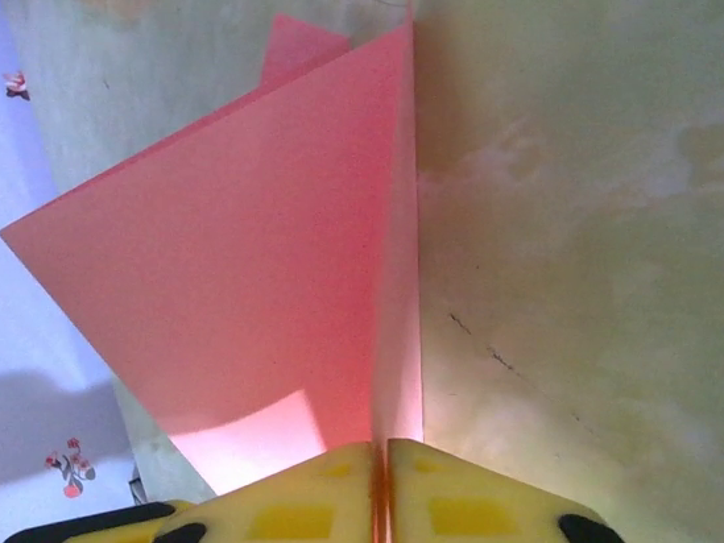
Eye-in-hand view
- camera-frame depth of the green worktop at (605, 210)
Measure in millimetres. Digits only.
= 79
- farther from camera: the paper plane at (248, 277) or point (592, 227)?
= paper plane at (248, 277)
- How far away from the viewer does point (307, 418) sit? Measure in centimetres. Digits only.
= 14.7
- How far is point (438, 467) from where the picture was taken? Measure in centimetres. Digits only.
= 7.9
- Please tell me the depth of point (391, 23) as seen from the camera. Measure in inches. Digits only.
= 4.1
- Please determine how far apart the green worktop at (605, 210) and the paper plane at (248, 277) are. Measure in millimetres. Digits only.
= 90
